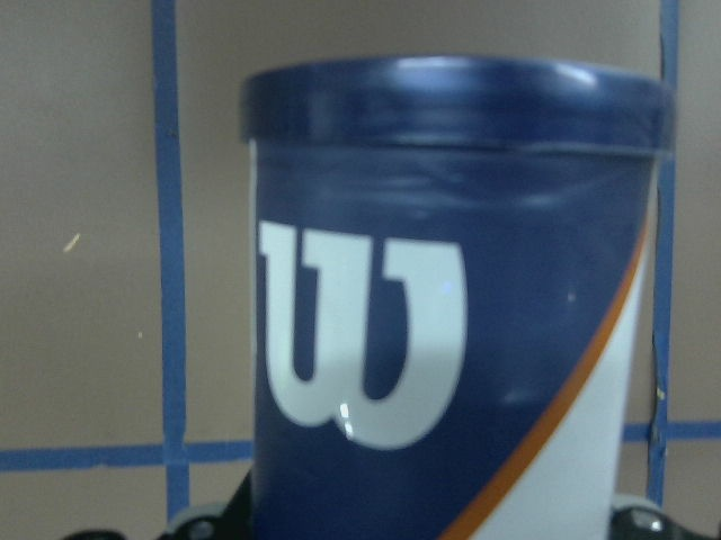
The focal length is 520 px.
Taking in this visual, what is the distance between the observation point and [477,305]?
130 millimetres

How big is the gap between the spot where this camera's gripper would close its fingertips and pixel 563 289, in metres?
0.072

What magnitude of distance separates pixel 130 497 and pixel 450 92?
0.754ft

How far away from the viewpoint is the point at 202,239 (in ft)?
0.757

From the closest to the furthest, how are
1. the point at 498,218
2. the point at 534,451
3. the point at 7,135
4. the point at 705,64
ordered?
the point at 498,218 → the point at 534,451 → the point at 7,135 → the point at 705,64

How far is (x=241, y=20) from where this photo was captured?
22.8 cm

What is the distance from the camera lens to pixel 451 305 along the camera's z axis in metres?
0.105

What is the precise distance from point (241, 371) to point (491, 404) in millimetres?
135

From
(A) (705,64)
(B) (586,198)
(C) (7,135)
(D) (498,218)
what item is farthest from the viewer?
(A) (705,64)

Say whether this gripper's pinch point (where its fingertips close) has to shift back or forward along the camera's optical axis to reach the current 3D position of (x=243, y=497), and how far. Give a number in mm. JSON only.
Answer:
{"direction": "back", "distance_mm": 41}

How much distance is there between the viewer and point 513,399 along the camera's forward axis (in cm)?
14.4

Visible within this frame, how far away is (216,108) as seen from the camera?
0.228 m

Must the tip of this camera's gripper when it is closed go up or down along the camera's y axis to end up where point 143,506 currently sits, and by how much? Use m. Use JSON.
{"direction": "down", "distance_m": 0.048}

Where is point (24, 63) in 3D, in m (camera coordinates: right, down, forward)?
(-0.140, -0.086, 0.215)

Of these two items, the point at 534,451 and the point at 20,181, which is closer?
the point at 534,451

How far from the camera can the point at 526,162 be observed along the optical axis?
0.337ft

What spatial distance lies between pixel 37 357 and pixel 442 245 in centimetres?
20.2

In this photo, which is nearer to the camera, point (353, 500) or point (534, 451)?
point (353, 500)

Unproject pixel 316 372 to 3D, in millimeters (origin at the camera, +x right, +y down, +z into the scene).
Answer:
(-9, 21, 107)

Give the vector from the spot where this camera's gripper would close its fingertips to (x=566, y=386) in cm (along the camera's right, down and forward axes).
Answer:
(5.2, -2.2, 0.4)

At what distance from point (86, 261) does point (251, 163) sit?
0.082 meters

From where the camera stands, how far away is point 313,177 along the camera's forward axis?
0.304 feet

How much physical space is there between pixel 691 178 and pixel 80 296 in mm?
299

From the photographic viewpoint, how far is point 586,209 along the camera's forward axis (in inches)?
6.75

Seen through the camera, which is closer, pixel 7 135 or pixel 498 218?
pixel 498 218

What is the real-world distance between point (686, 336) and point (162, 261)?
0.264m

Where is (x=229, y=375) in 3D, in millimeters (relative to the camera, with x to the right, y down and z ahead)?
(-60, 47, 237)
